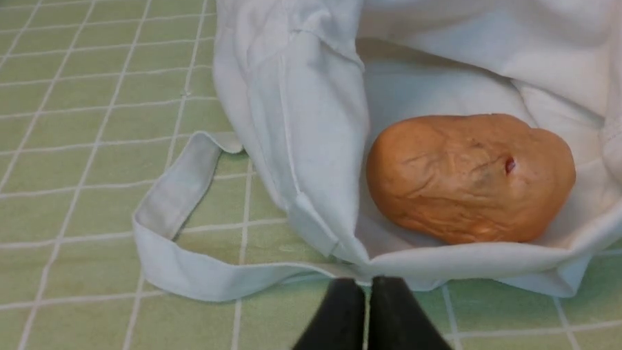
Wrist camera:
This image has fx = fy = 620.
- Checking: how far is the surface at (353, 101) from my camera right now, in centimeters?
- Approximately 27 cm.
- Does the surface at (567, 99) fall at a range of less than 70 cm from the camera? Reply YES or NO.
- YES
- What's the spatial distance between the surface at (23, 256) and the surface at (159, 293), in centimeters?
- They're about 8 cm apart.
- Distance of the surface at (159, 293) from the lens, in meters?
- 0.30 m.
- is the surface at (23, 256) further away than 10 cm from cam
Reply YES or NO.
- YES
